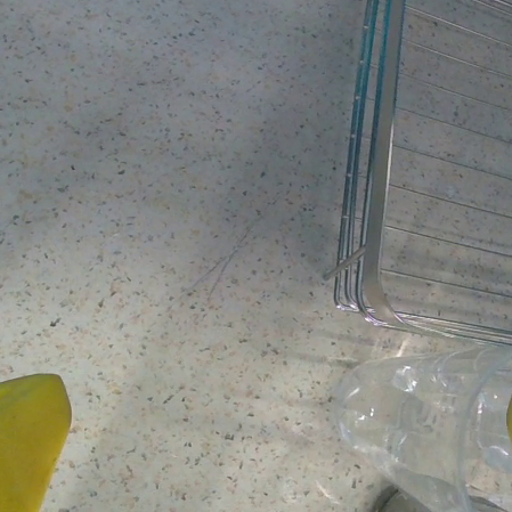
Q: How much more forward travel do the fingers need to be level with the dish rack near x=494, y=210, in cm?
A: About 26 cm.
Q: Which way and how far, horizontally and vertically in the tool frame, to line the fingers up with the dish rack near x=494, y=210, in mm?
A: 166 mm to the right; 69 mm down.
